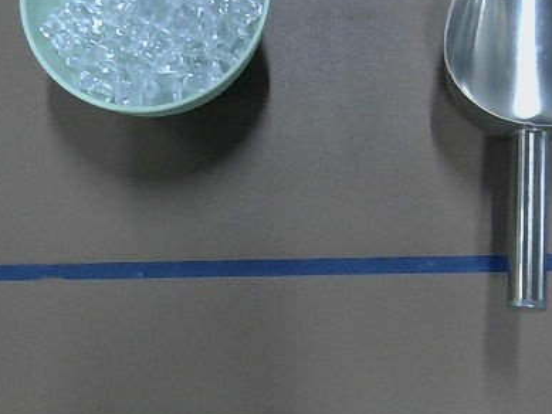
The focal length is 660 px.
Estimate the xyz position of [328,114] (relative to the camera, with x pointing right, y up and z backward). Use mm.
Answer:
(31, 55, -396)

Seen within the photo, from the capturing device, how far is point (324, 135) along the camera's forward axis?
0.394m

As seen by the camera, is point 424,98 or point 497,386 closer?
point 497,386

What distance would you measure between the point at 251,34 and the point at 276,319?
160mm

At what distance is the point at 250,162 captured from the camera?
15.52 inches

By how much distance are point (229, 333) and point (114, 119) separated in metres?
0.148

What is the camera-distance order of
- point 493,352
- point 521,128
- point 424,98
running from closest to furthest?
point 521,128 < point 493,352 < point 424,98

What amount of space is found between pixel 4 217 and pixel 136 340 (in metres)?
0.110

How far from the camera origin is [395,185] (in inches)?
15.19

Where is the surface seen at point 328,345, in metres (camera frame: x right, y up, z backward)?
(0.030, -0.080, -0.373)

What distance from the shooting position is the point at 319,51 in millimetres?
402

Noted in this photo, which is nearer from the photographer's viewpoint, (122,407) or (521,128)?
(521,128)

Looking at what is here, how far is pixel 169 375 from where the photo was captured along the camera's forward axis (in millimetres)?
376

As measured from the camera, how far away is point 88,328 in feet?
1.260

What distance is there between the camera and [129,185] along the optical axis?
15.63 inches

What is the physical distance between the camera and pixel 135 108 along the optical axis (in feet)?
1.140

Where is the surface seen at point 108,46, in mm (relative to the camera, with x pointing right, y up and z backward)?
(-93, 89, -374)

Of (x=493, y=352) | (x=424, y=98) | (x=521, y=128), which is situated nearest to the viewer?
(x=521, y=128)

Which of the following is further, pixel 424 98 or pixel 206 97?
pixel 424 98

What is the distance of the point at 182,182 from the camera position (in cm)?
39.5

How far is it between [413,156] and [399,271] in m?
0.069

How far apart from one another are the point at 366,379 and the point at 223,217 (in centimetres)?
12.6

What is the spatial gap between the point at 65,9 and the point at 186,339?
0.199 metres
